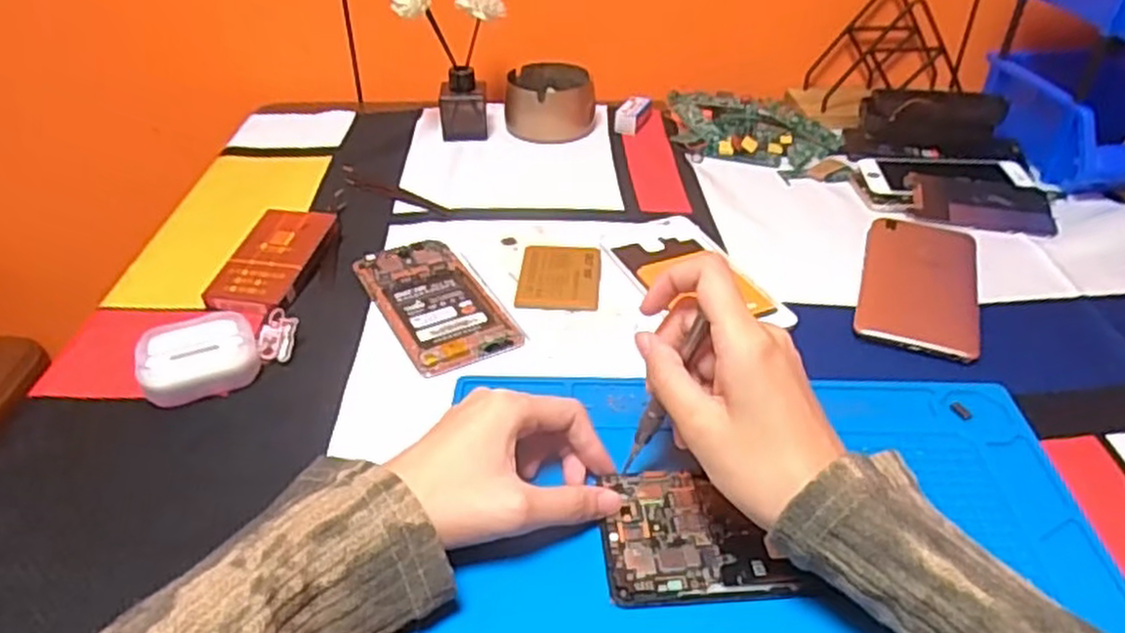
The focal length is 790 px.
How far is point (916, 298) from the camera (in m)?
0.537
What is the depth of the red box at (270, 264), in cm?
55.2
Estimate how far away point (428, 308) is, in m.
0.524
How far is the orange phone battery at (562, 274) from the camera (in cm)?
54.2
